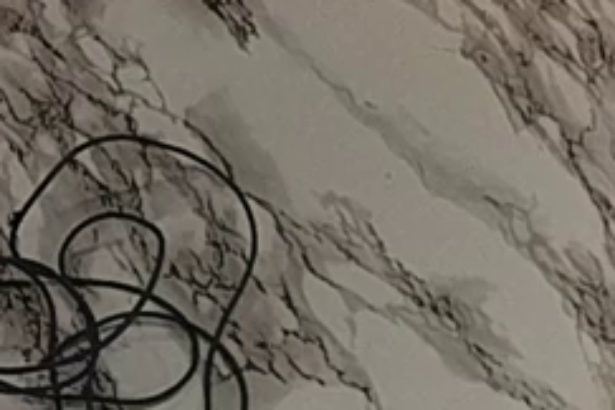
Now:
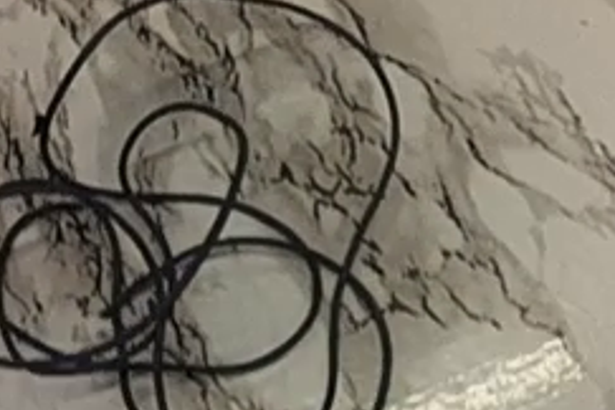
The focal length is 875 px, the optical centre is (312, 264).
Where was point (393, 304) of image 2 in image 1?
[248, 365]
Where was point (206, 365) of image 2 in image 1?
[116, 399]
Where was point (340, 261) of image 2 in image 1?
[212, 333]
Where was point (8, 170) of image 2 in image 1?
out of view
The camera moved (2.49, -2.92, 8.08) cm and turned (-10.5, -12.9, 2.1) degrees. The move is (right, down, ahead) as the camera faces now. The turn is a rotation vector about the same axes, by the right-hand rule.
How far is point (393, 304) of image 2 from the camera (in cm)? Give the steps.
Same point in image 1: (248, 365)
Lens distortion: small
Corrected for the turn = (248, 365) rotated by (10.5, 12.9, -2.1) degrees = (447, 202)
Shift in y = 202 - 304 = -102 px
Pixels from centre = 202 - 264 = -62 px
Depth = (focal length · move down - pixels from centre · move ahead) / shift = (875 · (-2.92) - (-62) · 8.08) / (-102) = (-2555 - (-500.96)) / (-102) = -2054.04 / (-102) = 20.1 cm
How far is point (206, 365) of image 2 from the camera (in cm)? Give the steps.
Same point in image 1: (116, 399)
Lens distortion: small
Corrected for the turn = (116, 399) rotated by (10.5, 12.9, -2.1) degrees = (320, 239)
Shift in y = 239 - 365 = -126 px
Pixels from centre = 239 - 264 = -25 px
Depth = (focal length · move down - pixels from centre · move ahead) / shift = (875 · (-2.92) - (-25) · 8.08) / (-126) = (-2555 - (-202)) / (-126) = -2353 / (-126) = 18.7 cm
